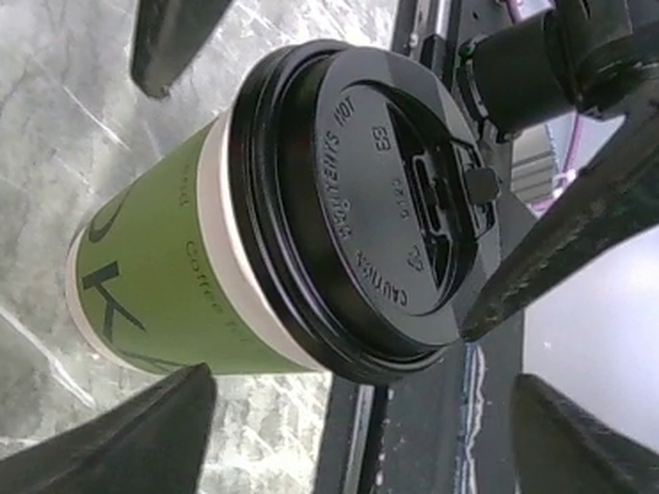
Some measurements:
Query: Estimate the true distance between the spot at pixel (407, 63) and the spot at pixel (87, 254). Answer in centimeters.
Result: 11.2 centimeters.
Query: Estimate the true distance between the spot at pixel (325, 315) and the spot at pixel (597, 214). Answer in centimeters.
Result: 6.2 centimeters.
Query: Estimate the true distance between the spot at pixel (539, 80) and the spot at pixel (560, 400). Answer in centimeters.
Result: 32.3 centimeters.
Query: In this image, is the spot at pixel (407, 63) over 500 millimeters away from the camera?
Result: No.
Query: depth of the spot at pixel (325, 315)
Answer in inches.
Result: 6.0 inches.
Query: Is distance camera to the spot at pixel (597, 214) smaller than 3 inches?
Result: No.
